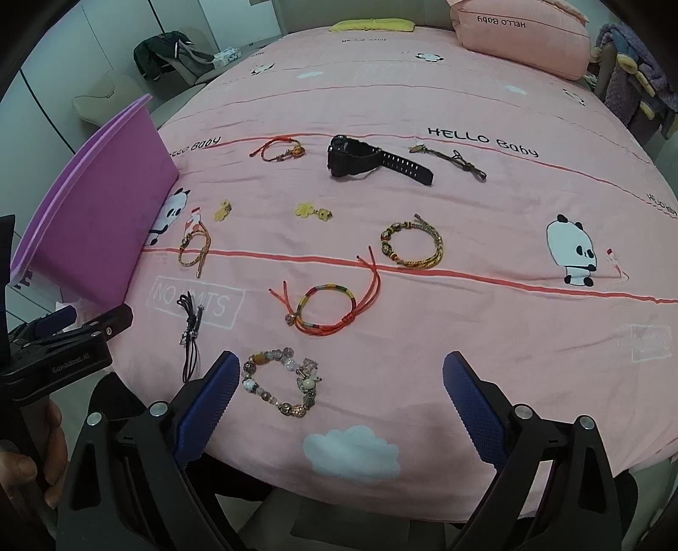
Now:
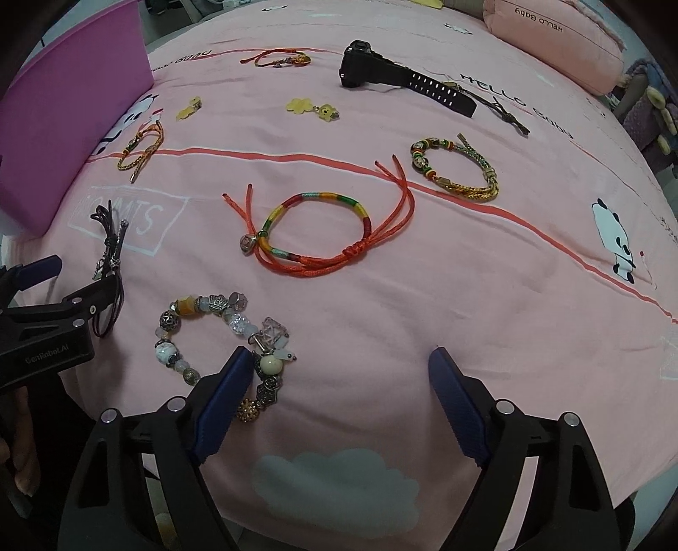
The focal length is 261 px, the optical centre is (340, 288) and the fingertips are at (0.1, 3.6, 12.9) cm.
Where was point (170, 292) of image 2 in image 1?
[247, 351]
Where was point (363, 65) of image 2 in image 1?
[343, 162]
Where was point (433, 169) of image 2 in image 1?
[394, 252]
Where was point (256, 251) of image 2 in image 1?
[295, 323]
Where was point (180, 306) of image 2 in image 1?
[255, 358]
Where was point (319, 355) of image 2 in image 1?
[335, 376]
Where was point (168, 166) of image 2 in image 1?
[222, 265]
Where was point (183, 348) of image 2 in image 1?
[259, 381]
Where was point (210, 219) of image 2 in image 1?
[263, 305]
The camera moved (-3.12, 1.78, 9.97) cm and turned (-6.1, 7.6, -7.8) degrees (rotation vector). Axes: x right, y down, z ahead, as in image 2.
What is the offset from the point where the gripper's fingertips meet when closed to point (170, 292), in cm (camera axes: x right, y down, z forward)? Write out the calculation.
In image 1: (247, 351)
Lens distortion: too large to triangulate
Depth ≈ 11.8 cm
Right of the camera ≈ -9.1 cm
Down from the camera ≈ 0.2 cm
From the fingertips = (right, down, depth) − fingertips = (-9.1, 0.2, 11.8) − (0.1, 3.6, 12.9) = (-9.2, -3.4, -1.1) cm
Between the fingers? no
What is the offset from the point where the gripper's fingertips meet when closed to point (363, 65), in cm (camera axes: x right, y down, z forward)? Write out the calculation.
In image 1: (343, 162)
Lens distortion: too large to triangulate
Depth ≈ 16.7 cm
Right of the camera ≈ 2.0 cm
Down from the camera ≈ -19.9 cm
From the fingertips = (right, down, depth) − fingertips = (2.0, -19.9, 16.7) − (0.1, 3.6, 12.9) = (1.9, -23.5, 3.8) cm
Between the fingers? no
